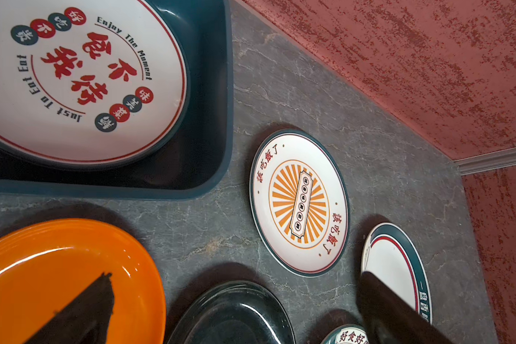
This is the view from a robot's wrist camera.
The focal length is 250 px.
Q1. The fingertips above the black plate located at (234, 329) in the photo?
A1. Yep

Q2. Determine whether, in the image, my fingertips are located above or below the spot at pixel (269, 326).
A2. Above

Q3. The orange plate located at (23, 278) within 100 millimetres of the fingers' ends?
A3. Nope

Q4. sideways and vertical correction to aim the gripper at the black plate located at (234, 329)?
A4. Right: 0 millimetres and down: 175 millimetres

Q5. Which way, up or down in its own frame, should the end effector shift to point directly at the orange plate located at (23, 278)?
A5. Down

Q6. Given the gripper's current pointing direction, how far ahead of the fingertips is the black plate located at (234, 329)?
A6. About 83 millimetres

